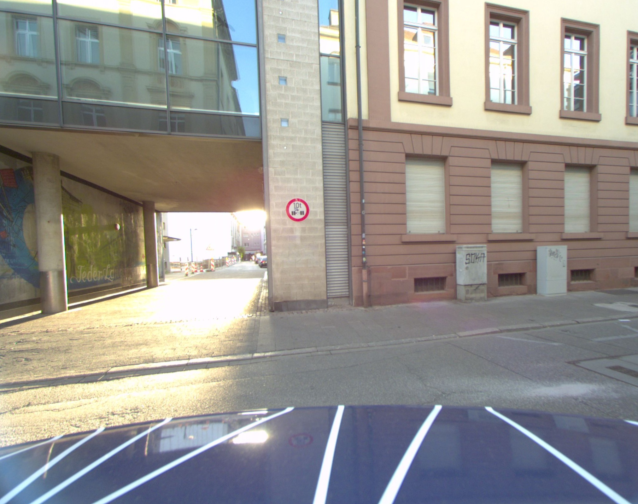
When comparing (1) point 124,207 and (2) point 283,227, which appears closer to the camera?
(2) point 283,227

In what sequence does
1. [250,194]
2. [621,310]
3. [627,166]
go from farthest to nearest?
[250,194] > [627,166] > [621,310]

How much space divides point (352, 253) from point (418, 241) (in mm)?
1821

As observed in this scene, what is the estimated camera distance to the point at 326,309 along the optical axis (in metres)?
7.30

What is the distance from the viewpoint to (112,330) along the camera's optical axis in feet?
21.5

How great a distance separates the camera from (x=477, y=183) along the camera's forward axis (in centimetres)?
779

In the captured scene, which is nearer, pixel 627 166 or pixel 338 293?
pixel 338 293

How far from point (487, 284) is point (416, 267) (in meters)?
2.25

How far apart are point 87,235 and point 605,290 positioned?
17.7 meters

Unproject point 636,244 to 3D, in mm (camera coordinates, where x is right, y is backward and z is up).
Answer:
(10659, -8763, 262)

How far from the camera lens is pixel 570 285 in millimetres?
8217

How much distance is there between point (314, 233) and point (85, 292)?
8923mm

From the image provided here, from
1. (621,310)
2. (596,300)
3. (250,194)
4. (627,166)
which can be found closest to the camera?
(621,310)

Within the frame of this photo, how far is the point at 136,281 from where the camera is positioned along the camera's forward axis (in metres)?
14.5

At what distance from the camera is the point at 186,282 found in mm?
18735

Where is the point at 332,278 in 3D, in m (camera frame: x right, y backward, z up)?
(0.40, -7.42, -0.69)

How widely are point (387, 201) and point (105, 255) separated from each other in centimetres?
1126

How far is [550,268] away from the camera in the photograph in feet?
25.3

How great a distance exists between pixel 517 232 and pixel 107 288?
1492 cm

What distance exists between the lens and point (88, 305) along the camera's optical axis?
10.3 meters

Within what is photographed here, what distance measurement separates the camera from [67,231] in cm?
997

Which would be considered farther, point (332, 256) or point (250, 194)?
point (250, 194)

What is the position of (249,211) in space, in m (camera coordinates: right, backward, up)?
(-4.14, -18.06, 2.45)
